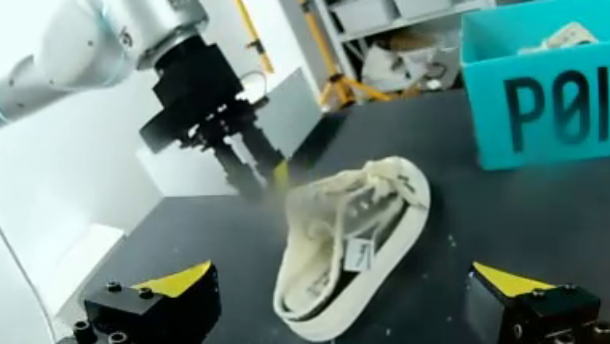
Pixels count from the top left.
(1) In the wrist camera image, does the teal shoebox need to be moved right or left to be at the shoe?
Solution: Left.
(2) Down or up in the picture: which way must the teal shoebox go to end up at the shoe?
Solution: Down.
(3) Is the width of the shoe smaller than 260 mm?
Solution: Yes.
